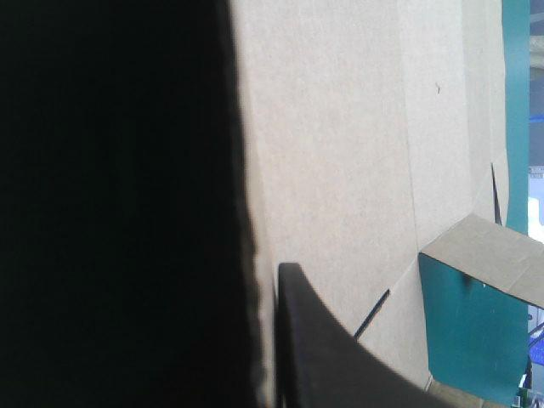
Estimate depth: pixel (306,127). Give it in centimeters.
It's roughly 18.5 cm from the lens.
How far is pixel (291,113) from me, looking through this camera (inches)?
Somewhere near 6.9 in.
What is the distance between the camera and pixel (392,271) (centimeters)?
It's about 26.6 cm away.
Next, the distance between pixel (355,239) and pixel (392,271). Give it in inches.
Roughly 2.3 in.
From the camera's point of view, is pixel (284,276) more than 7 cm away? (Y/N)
Y
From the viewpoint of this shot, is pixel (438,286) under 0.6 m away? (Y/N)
Y
